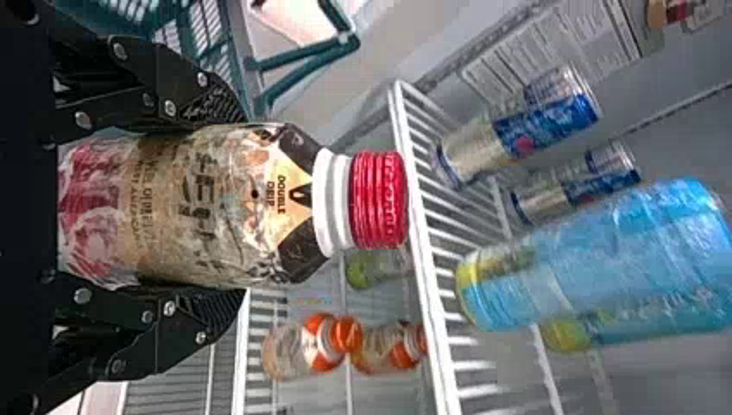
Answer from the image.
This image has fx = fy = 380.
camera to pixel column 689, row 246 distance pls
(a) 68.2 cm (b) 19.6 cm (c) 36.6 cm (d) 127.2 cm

(b) 19.6 cm

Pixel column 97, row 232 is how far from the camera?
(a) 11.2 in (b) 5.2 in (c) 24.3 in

(b) 5.2 in

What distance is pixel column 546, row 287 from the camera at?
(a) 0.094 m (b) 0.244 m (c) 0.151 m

(b) 0.244 m

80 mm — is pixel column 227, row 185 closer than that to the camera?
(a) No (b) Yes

(a) No

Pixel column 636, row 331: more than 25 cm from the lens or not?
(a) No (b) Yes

(b) Yes

